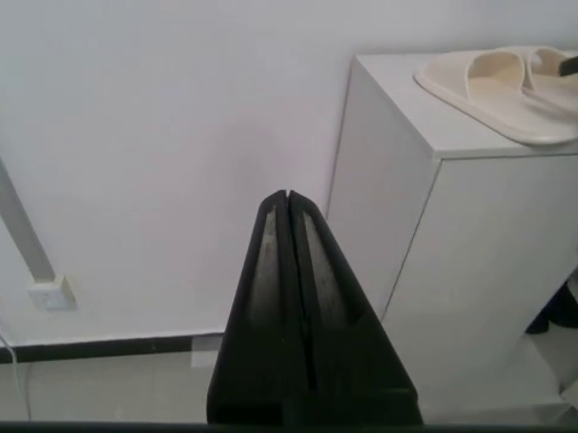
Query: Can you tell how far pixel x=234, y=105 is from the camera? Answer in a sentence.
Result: The estimated depth of pixel x=234, y=105 from the camera is 0.509 metres.
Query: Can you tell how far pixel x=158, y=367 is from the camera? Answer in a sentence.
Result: The estimated depth of pixel x=158, y=367 from the camera is 0.790 metres.
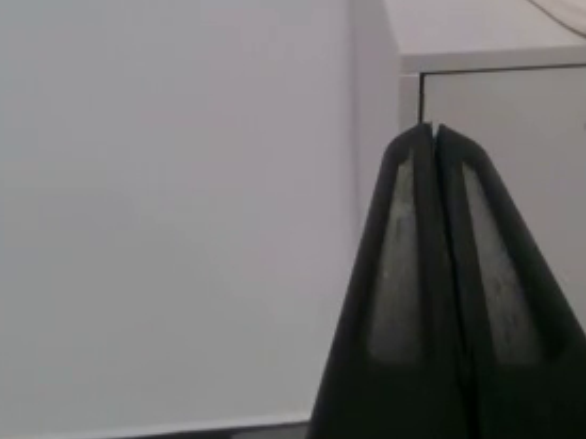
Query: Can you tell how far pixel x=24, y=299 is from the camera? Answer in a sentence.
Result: The estimated depth of pixel x=24, y=299 from the camera is 0.655 metres.
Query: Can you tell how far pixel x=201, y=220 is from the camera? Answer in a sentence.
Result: The estimated depth of pixel x=201, y=220 from the camera is 0.605 metres.
